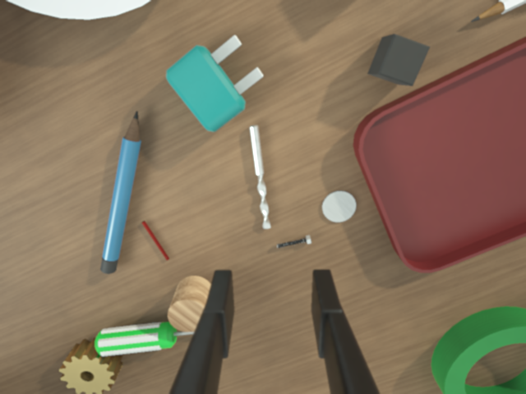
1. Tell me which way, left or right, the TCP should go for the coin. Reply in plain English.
From what I can see, right.
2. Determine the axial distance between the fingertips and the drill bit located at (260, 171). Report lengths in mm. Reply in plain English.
That'd be 122 mm.
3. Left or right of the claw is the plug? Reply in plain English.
Left, no doubt.
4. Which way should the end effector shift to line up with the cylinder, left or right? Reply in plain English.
I'm going with left.
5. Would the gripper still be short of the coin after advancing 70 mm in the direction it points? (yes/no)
Yes
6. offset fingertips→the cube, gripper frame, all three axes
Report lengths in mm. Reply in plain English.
It needs 73 mm right, 80 mm up and 109 mm forward.
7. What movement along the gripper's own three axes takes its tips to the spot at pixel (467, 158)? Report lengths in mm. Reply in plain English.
138 mm right, 17 mm up and 130 mm forward in the gripper frame.
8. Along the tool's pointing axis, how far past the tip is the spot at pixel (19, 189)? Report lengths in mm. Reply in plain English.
Approx. 122 mm.
